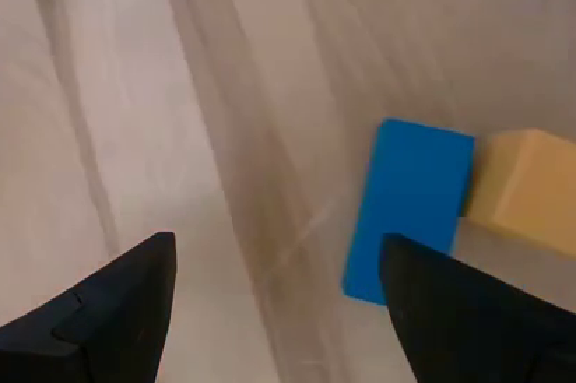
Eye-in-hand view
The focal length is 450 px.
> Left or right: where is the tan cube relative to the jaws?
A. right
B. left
A. right
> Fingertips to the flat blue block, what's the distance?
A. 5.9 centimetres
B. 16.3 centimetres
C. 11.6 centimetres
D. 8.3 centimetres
A. 5.9 centimetres
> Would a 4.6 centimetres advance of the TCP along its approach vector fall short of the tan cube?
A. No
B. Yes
A. No
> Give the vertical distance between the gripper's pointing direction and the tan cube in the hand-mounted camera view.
up: 0.9 centimetres
